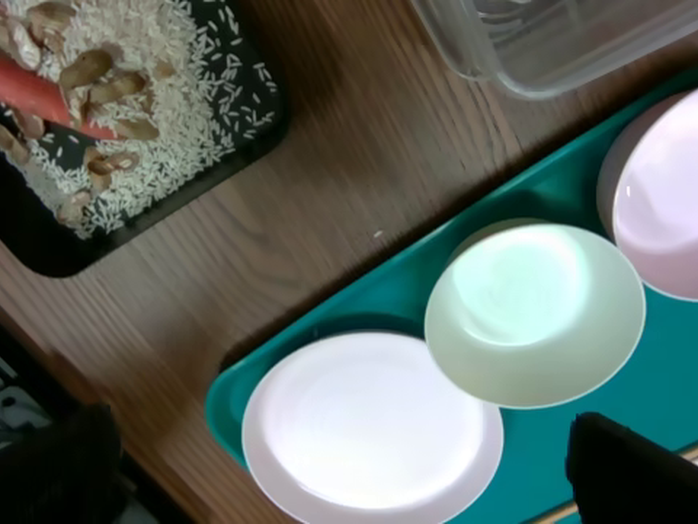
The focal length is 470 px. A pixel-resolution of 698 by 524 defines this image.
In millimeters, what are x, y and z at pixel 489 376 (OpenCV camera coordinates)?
(89, 73, 300)

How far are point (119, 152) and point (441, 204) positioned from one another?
0.649 ft

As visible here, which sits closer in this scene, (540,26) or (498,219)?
(540,26)

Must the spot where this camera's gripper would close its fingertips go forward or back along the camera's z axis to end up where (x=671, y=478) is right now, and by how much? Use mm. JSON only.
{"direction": "back", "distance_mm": 28}

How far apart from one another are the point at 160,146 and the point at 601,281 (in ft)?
0.900

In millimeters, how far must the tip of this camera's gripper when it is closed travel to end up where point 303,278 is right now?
224

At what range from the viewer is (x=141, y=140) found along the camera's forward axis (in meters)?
0.276

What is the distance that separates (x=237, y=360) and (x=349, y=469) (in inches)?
4.92

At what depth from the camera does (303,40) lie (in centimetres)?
26.2

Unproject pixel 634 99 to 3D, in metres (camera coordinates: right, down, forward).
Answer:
(0.163, -0.092, 0.268)

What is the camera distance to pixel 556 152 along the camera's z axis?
269 millimetres

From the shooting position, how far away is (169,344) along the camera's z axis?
33.6cm

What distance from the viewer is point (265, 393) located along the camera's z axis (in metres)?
0.336

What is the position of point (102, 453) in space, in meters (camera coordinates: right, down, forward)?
(-0.047, 0.036, 0.089)

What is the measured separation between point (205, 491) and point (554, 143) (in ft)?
1.216

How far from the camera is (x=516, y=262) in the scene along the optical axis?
0.977ft

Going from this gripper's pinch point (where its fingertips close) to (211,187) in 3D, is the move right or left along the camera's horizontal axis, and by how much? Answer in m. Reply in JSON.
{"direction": "left", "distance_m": 0.082}

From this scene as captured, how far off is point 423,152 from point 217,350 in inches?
7.77

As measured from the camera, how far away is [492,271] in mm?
300

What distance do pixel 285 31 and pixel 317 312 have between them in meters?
0.169

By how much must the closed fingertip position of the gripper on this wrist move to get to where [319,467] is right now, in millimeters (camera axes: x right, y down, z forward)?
(-22, 127, 272)

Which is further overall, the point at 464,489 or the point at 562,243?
the point at 464,489

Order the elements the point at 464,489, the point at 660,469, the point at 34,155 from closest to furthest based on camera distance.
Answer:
the point at 660,469, the point at 34,155, the point at 464,489

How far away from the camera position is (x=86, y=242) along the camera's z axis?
0.306 meters

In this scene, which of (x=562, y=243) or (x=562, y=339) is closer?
(x=562, y=243)

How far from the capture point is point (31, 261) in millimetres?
289

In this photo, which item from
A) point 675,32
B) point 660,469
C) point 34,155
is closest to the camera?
point 660,469
